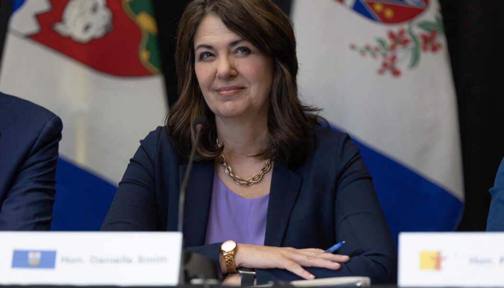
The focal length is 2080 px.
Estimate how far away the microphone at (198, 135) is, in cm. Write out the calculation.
Edges: (202, 116), (178, 231)
Actual span across the view ≈ 17.1 cm
Span in pixels = sqrt((202 - 178)^2 + (231 - 116)^2) = 117 px
Distance from the camera = focal length * actual span / span in pixels = 2080 * 17.1 / 117 = 304.0 cm
